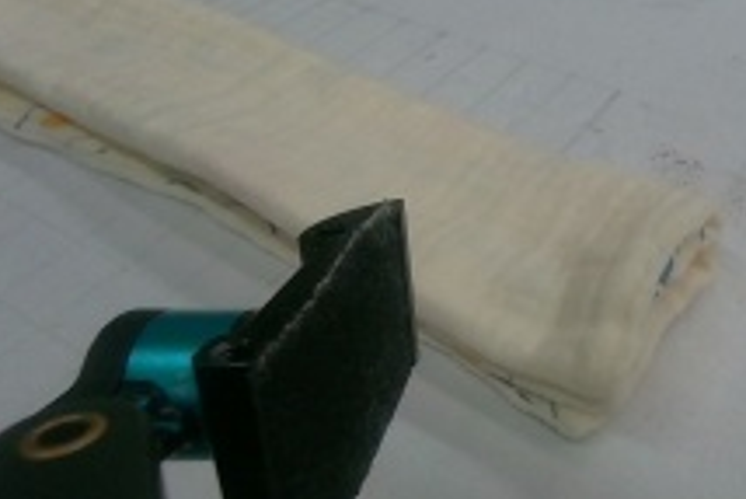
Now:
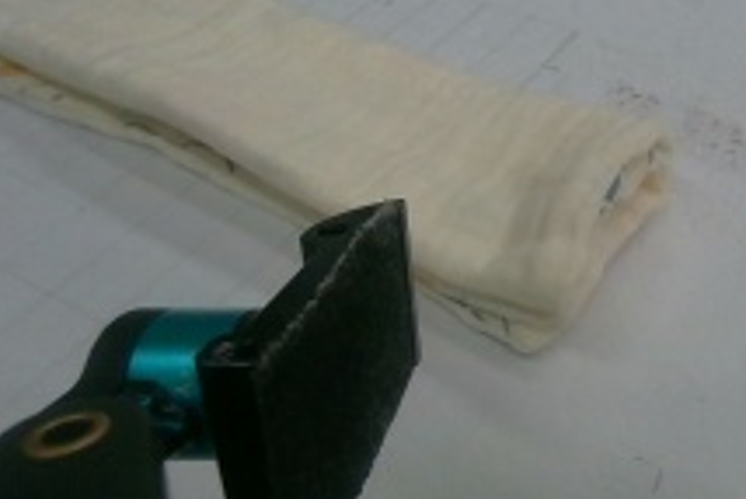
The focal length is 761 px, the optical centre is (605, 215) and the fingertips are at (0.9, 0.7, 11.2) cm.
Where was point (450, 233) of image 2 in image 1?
[499, 312]
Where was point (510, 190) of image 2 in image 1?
[559, 265]
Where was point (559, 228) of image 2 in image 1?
[612, 312]
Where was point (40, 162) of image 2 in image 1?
[83, 217]
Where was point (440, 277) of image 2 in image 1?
[488, 357]
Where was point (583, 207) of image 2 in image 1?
[638, 292]
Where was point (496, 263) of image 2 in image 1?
[547, 346]
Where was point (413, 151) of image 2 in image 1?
[459, 221]
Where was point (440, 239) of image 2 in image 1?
[489, 318]
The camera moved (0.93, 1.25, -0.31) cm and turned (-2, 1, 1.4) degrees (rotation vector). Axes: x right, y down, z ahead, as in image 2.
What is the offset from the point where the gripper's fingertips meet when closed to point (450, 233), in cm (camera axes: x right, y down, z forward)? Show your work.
Same point in image 1: (499, 312)
Lens distortion: small
Corrected for the turn = (499, 312) rotated by (2, -1, -1.4) degrees = (488, 288)
Disparity in y = 288 - 233 = 55 px
Pixels from centre = 288 - 215 = 73 px
Depth = (focal length * move down - pixels from centre * move ahead) / disparity = (761 * 1.25 - 73 * (-0.31)) / 55 = (951.25 - (-22.63)) / 55 = 973.88 / 55 = 17.7 cm
Right of the camera = (x - centre x) * depth / focal length = (450 - 605) * 17.7 / 761 = -3.6 cm
Down from the camera = (y - centre y) * depth / focal length = (233 - 215) * 17.7 / 761 = 0.4 cm
Offset = (right, down, depth) - fingertips = (-3.6, 0.4, 17.7) - (0.9, 0.7, 11.2) = (-4.5, -0.3, 6.5) cm
Is that point where the fingertips would close? no
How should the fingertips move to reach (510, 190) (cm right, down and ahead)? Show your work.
Same point in image 1: (559, 265)
Lens distortion: small
Corrected for the turn = (559, 265) rotated by (2, -1, -1.4) degrees = (547, 240)
Disparity in y = 240 - 190 = 50 px
Pixels from centre = 240 - 215 = 25 px
Depth = (focal length * move down - pixels from centre * move ahead) / disparity = (761 * 1.25 - 25 * (-0.31)) / 50 = (951.25 - (-7.75)) / 50 = 959 / 50 = 19.2 cm
Right of the camera = (x - centre x) * depth / focal length = (510 - 605) * 19.2 / 761 = -2.4 cm
Down from the camera = (y - centre y) * depth / focal length = (190 - 215) * 19.2 / 761 = -0.6 cm
Offset = (right, down, depth) - fingertips = (-2.4, -0.6, 19.2) - (0.9, 0.7, 11.2) = (-3.3, -1.3, 8.0) cm
Is that point where the fingertips would close? no
